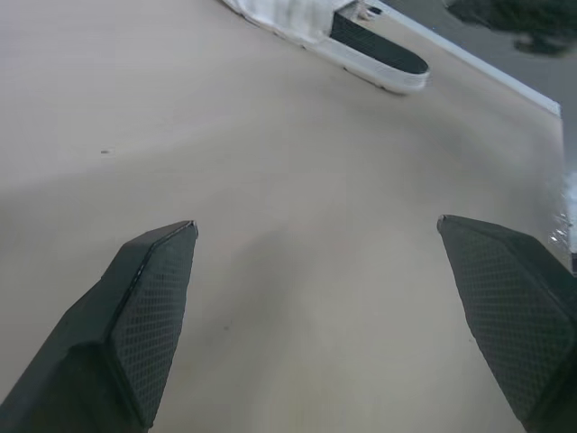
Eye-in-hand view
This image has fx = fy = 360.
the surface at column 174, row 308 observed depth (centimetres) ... 8
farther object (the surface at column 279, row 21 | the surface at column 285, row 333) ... surface at column 279, row 21
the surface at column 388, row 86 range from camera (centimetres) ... 34
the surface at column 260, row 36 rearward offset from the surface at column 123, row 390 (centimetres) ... 28
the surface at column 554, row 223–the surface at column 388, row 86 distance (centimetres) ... 19
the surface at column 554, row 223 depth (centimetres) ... 29
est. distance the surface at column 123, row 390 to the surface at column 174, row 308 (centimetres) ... 2
